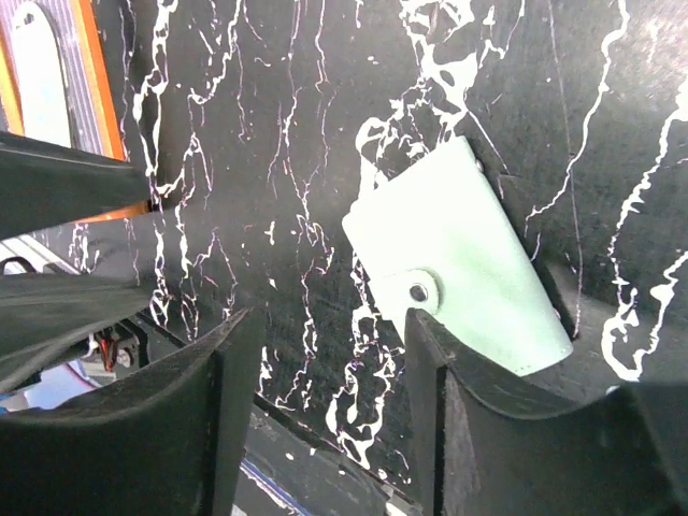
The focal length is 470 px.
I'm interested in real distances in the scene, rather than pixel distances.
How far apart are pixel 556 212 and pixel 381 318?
112 mm

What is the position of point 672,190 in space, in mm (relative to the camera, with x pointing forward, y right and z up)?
(167, 121, 25)

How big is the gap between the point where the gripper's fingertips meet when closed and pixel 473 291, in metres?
0.084

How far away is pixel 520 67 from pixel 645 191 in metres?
0.069

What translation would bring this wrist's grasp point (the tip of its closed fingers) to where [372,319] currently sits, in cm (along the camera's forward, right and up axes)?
(11.9, 2.1, -1.6)

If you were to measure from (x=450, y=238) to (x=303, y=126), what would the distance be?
0.370ft

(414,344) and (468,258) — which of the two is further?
(468,258)

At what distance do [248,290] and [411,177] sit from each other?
0.163 meters

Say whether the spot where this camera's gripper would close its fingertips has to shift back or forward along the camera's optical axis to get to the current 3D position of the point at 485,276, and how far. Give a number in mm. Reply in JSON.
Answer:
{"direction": "forward", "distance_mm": 52}

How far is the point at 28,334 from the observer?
5.23 inches

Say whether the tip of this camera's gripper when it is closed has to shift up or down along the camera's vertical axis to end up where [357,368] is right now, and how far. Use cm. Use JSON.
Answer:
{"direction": "down", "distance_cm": 4.8}

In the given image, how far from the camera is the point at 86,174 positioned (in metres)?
0.142

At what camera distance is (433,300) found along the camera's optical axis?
0.215 meters

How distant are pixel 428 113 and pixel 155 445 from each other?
191 millimetres

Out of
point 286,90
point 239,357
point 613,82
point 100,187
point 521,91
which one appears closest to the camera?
point 239,357

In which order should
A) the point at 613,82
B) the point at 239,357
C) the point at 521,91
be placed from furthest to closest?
the point at 521,91 → the point at 613,82 → the point at 239,357

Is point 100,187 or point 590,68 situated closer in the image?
point 100,187

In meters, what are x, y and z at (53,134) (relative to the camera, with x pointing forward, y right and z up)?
(0.402, -0.248, 0.105)

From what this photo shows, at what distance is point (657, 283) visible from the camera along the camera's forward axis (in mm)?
177

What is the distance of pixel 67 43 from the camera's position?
1.189 ft

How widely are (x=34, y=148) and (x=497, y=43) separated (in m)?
0.173

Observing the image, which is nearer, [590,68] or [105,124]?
[590,68]

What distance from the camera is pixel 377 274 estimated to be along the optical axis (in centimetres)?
23.5

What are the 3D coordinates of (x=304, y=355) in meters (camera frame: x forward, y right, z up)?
(0.311, -0.026, -0.065)

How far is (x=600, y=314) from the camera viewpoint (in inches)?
7.56

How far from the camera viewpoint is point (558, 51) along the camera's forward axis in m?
0.179

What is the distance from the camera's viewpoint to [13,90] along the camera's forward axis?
43.3 cm
